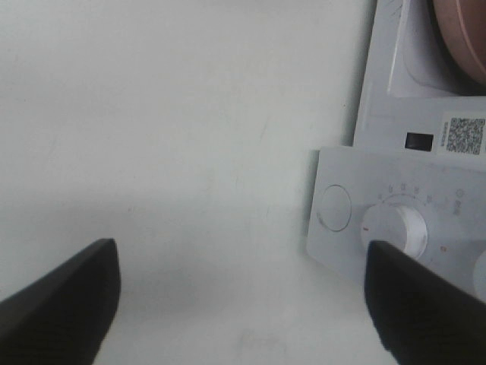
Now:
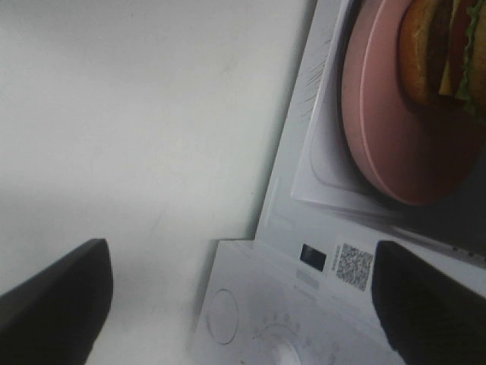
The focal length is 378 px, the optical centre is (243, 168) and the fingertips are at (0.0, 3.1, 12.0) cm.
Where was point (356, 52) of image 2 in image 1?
out of view
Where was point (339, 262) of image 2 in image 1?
[448, 137]
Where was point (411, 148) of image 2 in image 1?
out of view
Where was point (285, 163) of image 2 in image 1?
[377, 65]
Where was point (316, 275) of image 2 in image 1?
[425, 154]
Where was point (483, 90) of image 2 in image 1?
out of view
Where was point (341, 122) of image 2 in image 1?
[432, 12]
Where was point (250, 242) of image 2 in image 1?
[350, 146]
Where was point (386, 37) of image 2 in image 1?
out of view
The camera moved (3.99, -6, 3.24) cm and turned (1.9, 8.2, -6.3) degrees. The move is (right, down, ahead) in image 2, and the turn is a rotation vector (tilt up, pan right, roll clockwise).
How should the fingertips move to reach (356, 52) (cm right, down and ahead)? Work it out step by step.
Same point in image 1: out of view, so can't triangulate
Depth by eye ≈ 25.7 cm
Right of the camera = (x − centre x) × depth ÷ focal length = (356 − 243) × 25.7 ÷ 378 = 7.7 cm
Down from the camera = (y − centre y) × depth ÷ focal length = (52 − 168) × 25.7 ÷ 378 = -7.9 cm
From the fingertips = (right, down, depth) − fingertips = (7.7, -7.9, 25.7) − (0.0, 3.1, 12.0) = (7.7, -11.0, 13.7) cm
If I closed now, would that point be between the fingertips? no
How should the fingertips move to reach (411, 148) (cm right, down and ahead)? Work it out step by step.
Same point in image 1: out of view, so can't triangulate
Depth by eye ≈ 33.9 cm
Right of the camera = (x − centre x) × depth ÷ focal length = (411 − 243) × 33.9 ÷ 378 = 15.1 cm
Down from the camera = (y − centre y) × depth ÷ focal length = (148 − 168) × 33.9 ÷ 378 = -1.8 cm
From the fingertips = (right, down, depth) − fingertips = (15.1, -1.8, 33.9) − (0.0, 3.1, 12.0) = (15.1, -4.9, 21.9) cm
If I closed now, would that point be between the fingertips? no
